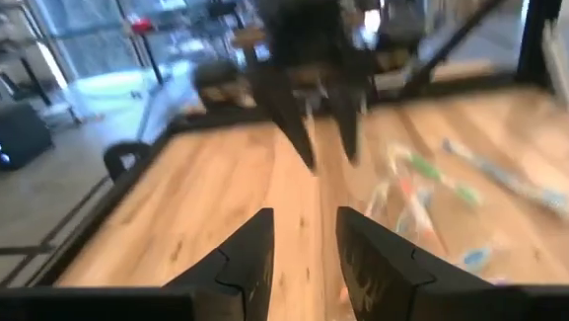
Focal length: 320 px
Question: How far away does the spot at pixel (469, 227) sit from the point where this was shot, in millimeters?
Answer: 339 millimeters

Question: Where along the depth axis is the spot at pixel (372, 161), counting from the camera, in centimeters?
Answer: 47.9 centimeters

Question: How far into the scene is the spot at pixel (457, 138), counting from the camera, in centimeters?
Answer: 48.9 centimeters

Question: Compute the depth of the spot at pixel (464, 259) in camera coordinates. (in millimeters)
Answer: 306 millimeters

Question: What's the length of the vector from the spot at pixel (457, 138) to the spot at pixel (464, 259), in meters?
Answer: 0.241 meters

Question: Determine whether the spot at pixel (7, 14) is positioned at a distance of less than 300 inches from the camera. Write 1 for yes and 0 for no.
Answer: 1

